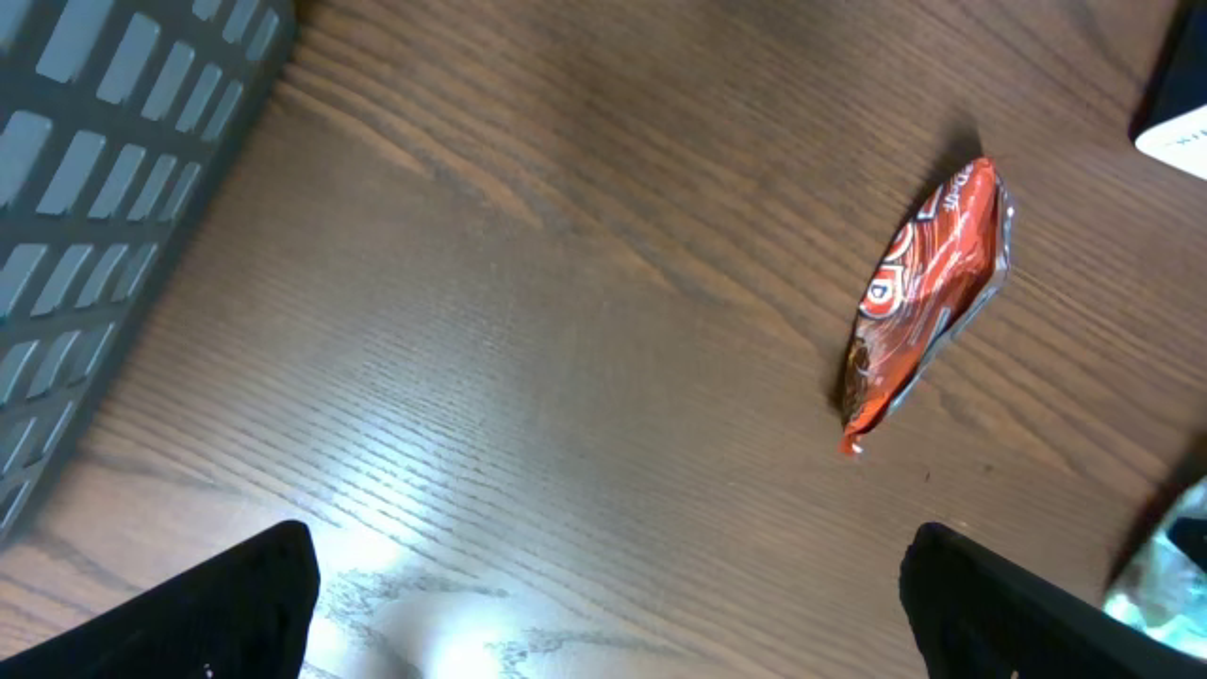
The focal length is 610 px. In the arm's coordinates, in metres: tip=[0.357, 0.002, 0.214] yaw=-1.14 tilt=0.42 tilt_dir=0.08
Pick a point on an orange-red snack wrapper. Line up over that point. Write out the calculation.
Orange-red snack wrapper: pixel (945, 264)
Going straight down, the gripper lands at: (540, 378)
Error right in the image ≈ 0.205 m
Error up in the image ≈ 0.061 m
Image right, in the arm's axes = (cos(yaw), sin(yaw)) = (cos(-1.14), sin(-1.14)) = (0.418, -0.909)
Image up, in the arm's axes = (-sin(yaw), cos(yaw)) = (0.909, 0.418)
Move = error right * image right + error up * image up = 0.205 * (0.418, -0.909) + 0.061 * (0.909, 0.418) = (0.141, -0.161) m
New position = tip + move = (0.357, 0.002) + (0.141, -0.161) = (0.498, -0.159) m
Length of the move = sqrt(0.141^2 + (-0.161)^2) = 0.214 m
Lined up before moving (within 0.02 m)? 0.214 >= 0.02, so no
